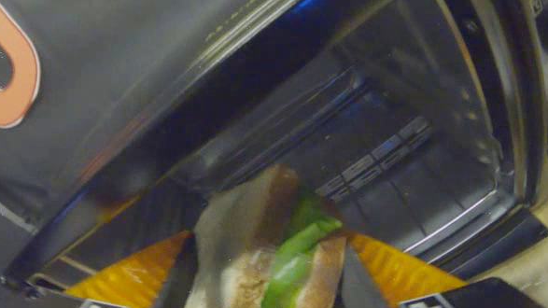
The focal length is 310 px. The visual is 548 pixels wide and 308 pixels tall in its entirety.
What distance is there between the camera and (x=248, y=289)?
0.11m

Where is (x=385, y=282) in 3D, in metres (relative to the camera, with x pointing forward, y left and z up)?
(0.093, -0.041, -0.054)

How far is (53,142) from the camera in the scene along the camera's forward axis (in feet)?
1.64

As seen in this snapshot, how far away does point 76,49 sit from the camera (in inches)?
15.97

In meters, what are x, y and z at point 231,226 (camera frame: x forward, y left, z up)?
(0.131, 0.018, -0.038)

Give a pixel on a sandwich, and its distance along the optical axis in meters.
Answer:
(264,260), 0.114 meters

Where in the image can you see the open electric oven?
(395, 83)

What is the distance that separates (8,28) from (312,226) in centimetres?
65.1

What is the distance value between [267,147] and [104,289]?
1.218 ft

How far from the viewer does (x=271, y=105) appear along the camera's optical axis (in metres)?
0.44

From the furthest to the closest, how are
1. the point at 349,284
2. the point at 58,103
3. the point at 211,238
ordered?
the point at 58,103
the point at 211,238
the point at 349,284

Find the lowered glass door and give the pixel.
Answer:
[488,242]

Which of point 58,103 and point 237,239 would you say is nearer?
point 237,239

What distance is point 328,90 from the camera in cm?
43.8

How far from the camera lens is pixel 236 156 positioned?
441 mm

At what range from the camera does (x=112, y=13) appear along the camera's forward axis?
0.38m

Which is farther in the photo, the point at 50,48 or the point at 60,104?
the point at 60,104

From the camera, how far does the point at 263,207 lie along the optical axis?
123mm

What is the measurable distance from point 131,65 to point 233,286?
1.475 feet

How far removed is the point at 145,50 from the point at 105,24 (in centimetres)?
9.2
